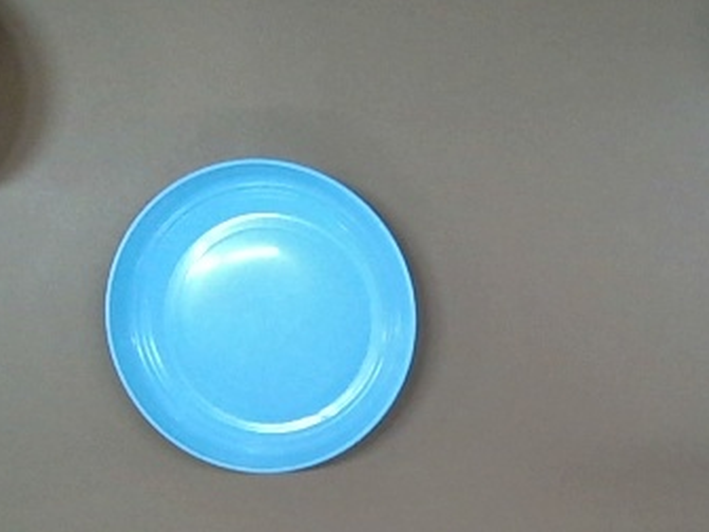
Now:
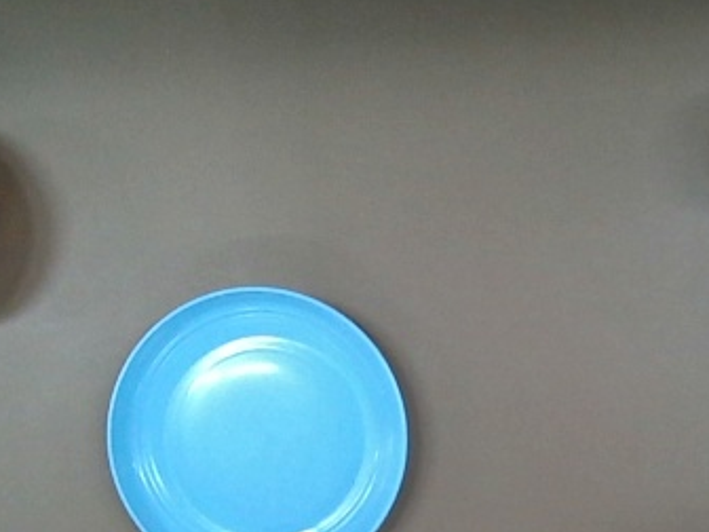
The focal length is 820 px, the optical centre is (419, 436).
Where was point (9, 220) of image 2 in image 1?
[1, 77]
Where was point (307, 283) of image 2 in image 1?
[316, 159]
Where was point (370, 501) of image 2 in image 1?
[374, 391]
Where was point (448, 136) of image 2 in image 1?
[471, 4]
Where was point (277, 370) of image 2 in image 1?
[283, 250]
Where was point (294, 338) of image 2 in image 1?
[302, 217]
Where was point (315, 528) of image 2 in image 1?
[318, 415]
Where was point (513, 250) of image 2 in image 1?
[534, 132]
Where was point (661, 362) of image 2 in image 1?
[680, 258]
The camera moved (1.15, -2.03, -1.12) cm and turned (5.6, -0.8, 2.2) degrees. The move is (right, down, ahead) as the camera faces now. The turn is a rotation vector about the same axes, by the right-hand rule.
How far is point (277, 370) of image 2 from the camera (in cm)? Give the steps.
In image 1: (283, 250)
Lens distortion: small
With the camera's turn undone = (283, 250) rotated by (-5.6, 0.8, -2.2) degrees = (292, 338)
Parallax in y = 338 - 370 = -32 px
Pixels from centre = 338 - 436 = -98 px
Depth = (focal length * move down - pixels from centre * move ahead) / parallax = (820 * (-2.03) - (-98) * (-1.12)) / (-32) = (-1664.6 - 109.76) / (-32) = -1774.36 / (-32) = 55.4 cm
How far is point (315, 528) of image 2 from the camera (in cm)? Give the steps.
In image 1: (318, 415)
Lens distortion: small
With the camera's turn undone = (318, 415) rotated by (-5.6, 0.8, -2.2) degrees = (330, 499)
Parallax in y = 499 - 528 = -29 px
Pixels from centre = 499 - 436 = 63 px
Depth = (focal length * move down - pixels from centre * move ahead) / parallax = (820 * (-2.03) - 63 * (-1.12)) / (-29) = (-1664.6 - (-70.56)) / (-29) = -1594.04 / (-29) = 55.0 cm
